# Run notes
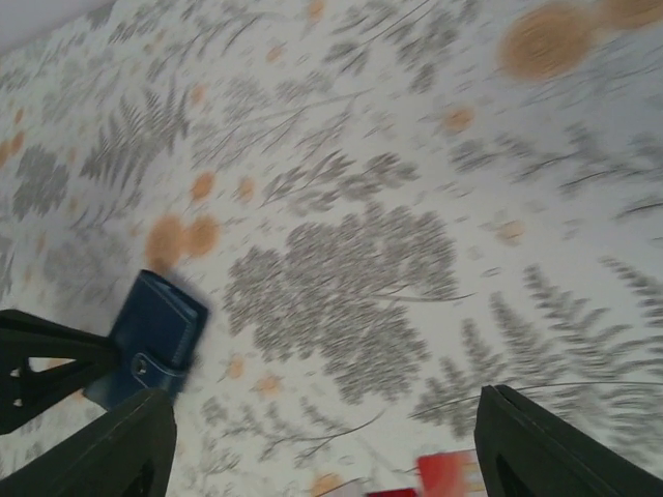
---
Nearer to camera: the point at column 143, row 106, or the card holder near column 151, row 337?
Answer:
The card holder near column 151, row 337.
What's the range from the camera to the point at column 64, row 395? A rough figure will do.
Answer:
30 cm.
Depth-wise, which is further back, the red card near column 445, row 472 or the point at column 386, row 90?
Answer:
The point at column 386, row 90.
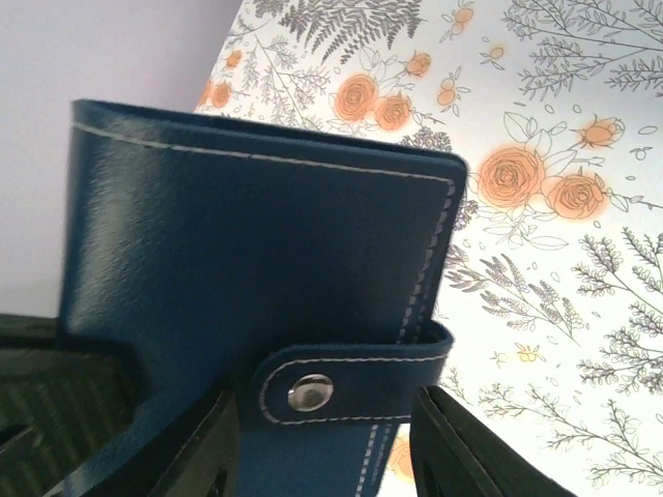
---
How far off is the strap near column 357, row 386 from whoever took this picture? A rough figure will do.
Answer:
9 cm.
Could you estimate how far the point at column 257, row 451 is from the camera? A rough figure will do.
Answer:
10 cm.
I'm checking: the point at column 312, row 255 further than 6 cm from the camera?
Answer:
Yes.
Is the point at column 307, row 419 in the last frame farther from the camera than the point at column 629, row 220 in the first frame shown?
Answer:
No.
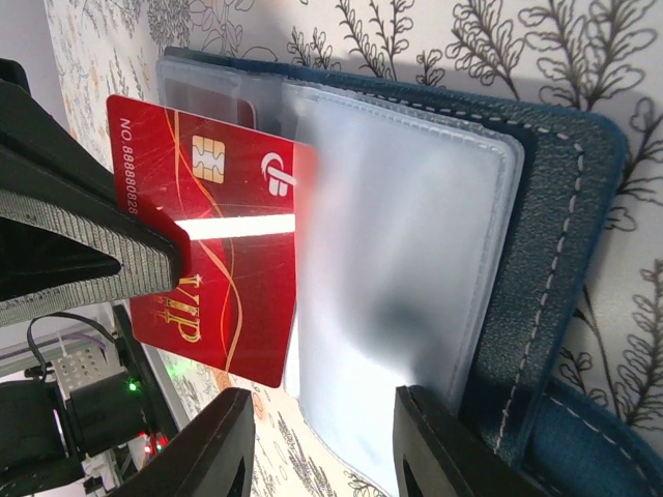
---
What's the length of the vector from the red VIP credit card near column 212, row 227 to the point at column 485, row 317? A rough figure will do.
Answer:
7 cm.
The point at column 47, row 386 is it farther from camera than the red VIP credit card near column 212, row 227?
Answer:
Yes.
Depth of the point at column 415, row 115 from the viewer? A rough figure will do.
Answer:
8 cm.
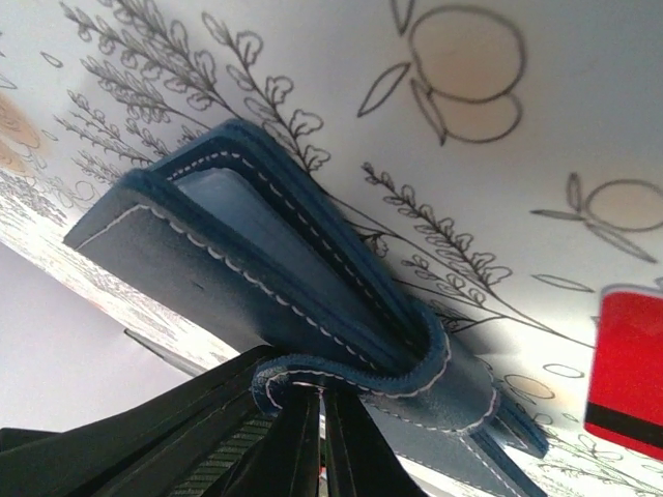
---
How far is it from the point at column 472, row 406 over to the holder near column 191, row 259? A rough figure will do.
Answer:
5 cm.
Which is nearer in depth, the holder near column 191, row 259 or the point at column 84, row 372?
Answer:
The holder near column 191, row 259.
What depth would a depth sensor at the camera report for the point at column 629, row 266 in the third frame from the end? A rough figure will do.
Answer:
24 cm.
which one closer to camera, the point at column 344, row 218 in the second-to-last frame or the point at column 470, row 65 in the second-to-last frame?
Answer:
The point at column 470, row 65 in the second-to-last frame.
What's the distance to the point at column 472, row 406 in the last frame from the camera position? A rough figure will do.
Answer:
7 cm.
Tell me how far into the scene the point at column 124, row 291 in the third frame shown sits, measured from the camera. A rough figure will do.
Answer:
13 cm.
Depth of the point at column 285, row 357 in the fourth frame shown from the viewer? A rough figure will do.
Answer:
9 cm.
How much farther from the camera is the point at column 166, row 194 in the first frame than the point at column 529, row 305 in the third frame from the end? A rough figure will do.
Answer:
8 cm.
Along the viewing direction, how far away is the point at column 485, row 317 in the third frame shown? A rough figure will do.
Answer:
8 cm.
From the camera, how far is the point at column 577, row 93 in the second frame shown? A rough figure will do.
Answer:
27 cm.
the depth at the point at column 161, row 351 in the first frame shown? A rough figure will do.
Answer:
30 cm.
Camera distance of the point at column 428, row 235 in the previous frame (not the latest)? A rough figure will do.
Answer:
8 cm.
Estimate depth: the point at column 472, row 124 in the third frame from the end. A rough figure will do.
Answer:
31 cm.
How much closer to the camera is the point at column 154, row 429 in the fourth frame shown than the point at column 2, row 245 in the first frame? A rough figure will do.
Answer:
18 cm.
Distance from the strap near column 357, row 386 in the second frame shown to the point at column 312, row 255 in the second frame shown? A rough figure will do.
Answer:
3 cm.
